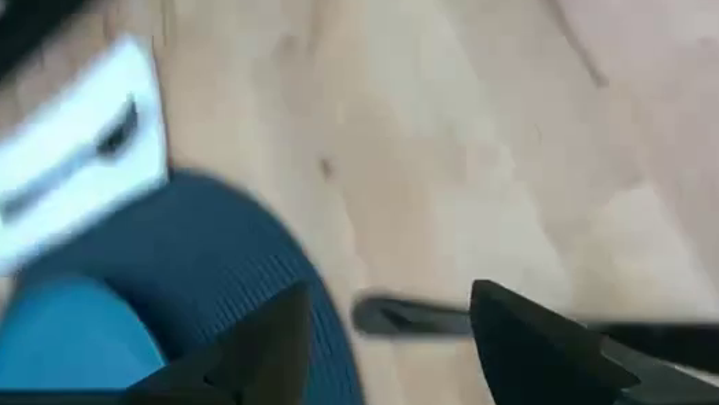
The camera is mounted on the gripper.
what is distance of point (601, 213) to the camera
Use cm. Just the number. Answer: 18.8
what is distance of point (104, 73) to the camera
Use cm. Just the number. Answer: 37.8
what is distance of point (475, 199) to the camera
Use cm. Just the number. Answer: 21.4
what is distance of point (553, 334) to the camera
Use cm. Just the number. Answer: 7.5
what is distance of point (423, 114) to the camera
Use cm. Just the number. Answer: 23.7
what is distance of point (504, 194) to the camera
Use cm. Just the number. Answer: 20.8
